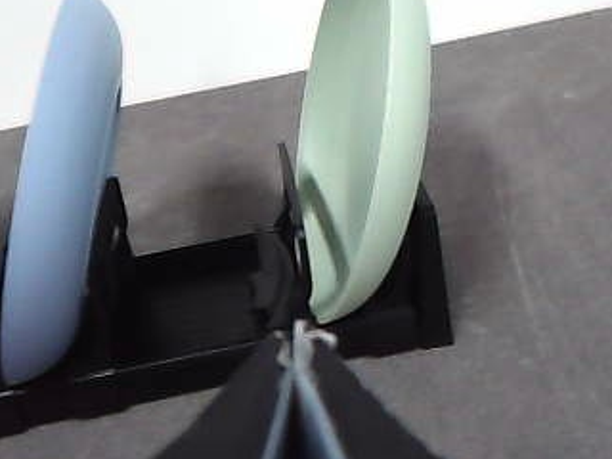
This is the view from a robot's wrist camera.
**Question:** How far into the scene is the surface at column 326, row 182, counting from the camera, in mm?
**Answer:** approx. 517 mm

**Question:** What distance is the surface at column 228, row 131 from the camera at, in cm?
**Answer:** approx. 70.2 cm

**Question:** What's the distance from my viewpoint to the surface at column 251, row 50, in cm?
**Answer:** approx. 77.6 cm

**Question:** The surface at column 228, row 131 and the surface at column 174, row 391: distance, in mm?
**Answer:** approx. 312 mm

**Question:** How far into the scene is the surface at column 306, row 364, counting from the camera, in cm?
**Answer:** approx. 11.7 cm

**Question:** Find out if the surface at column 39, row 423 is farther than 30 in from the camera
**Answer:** no

